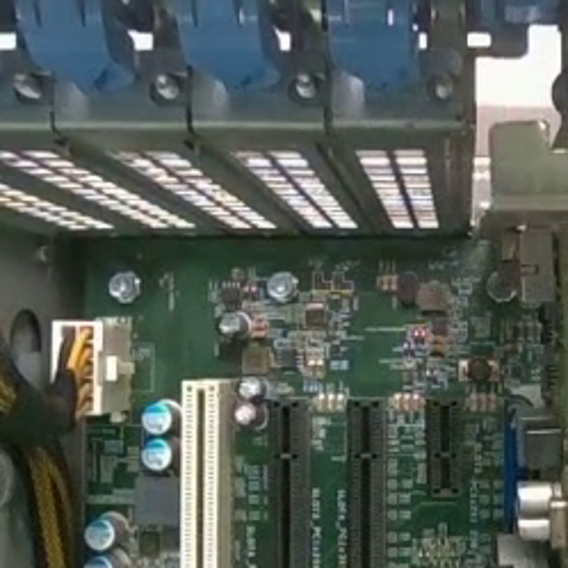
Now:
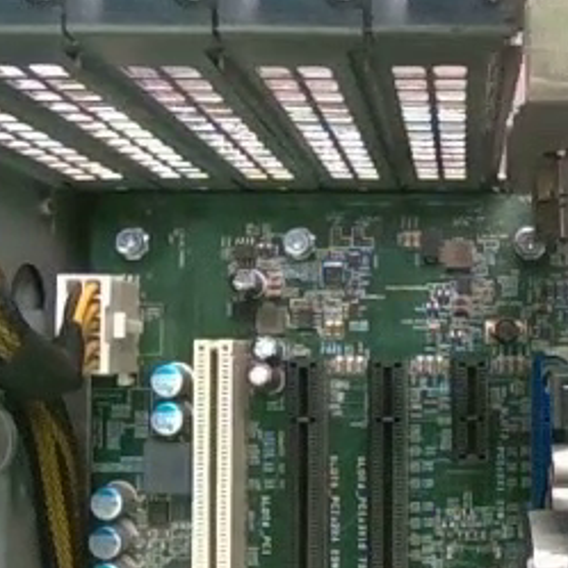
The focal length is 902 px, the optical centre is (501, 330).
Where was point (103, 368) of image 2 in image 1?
[96, 409]
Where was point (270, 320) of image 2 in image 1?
[255, 360]
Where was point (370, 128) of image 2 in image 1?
[342, 192]
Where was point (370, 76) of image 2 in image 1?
[335, 157]
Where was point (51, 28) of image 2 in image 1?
[41, 126]
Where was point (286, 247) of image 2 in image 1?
[270, 290]
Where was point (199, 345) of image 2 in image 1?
[187, 386]
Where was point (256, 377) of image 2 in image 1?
[241, 416]
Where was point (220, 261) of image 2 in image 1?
[207, 303]
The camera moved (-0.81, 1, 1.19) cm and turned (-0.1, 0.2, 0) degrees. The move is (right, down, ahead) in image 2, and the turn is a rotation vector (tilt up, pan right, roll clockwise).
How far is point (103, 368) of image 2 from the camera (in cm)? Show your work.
In image 1: (96, 409)
Lens distortion: small
Without the rotation = (96, 409) rotated by (0.1, -0.2, 0) degrees = (92, 408)
Disparity in y = 408 - 368 = 40 px
Pixels from centre = 408 - 330 = 78 px
Depth = (focal length * move down - pixels from centre * move ahead) / disparity = (902 * 1 - 78 * 1.19) / 40 = (902 - 92.82) / 40 = 809.18 / 40 = 20.2 cm
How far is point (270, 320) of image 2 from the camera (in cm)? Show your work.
In image 1: (255, 360)
Lens distortion: small
Without the rotation = (255, 360) rotated by (0.1, -0.2, 0) degrees = (252, 358)
Disparity in y = 358 - 320 = 38 px
Pixels from centre = 358 - 330 = 28 px
Depth = (focal length * move down - pixels from centre * move ahead) / disparity = (902 * 1 - 28 * 1.19) / 38 = (902 - 33.32) / 38 = 868.68 / 38 = 22.9 cm
